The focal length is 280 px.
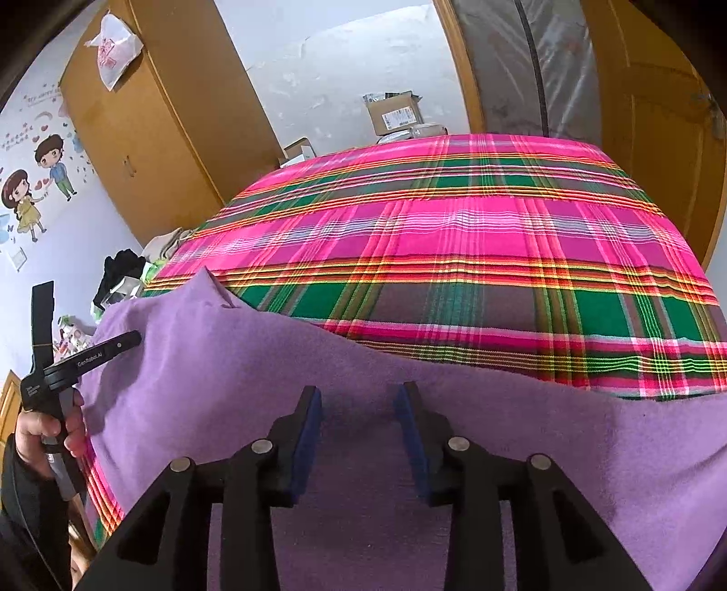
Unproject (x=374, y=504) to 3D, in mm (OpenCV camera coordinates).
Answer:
(6, 77, 98)

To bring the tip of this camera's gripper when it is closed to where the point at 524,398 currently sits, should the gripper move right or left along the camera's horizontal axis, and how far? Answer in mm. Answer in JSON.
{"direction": "right", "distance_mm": 68}

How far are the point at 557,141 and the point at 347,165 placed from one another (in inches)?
15.67

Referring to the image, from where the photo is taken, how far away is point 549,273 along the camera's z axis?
0.519 feet

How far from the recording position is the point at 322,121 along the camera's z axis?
1.104 m

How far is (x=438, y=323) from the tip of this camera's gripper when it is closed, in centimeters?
6.6

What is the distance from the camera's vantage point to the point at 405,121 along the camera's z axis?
0.917 m

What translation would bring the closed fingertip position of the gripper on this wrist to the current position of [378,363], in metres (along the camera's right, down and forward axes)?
(0.008, -0.015, 0.008)

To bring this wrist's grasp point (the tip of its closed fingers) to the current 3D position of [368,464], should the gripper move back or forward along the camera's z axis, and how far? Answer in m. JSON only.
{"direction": "back", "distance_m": 0.020}

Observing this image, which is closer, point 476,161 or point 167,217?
point 476,161

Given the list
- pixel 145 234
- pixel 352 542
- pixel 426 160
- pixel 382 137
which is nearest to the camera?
pixel 352 542

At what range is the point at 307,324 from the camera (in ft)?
0.552

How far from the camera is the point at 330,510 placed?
0.330 feet

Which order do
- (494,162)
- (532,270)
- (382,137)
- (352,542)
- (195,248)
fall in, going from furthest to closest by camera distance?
(382,137) > (195,248) > (494,162) > (532,270) > (352,542)

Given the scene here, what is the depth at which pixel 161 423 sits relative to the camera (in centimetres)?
16.1

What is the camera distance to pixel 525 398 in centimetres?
10.0

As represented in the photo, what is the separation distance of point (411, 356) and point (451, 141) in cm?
44.3

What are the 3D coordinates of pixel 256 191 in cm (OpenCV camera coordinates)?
(-22.5, -27.7, 52.8)

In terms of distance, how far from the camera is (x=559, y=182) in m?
0.233

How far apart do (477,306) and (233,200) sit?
58.5cm

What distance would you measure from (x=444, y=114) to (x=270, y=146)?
86.6cm

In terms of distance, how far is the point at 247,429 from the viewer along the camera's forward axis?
0.136 meters

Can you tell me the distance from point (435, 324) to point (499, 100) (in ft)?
5.086

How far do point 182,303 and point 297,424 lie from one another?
0.741 feet

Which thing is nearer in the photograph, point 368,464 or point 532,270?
point 368,464

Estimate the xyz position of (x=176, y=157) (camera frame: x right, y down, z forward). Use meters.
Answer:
(-0.721, -0.636, 0.776)

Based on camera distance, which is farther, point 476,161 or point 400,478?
point 476,161
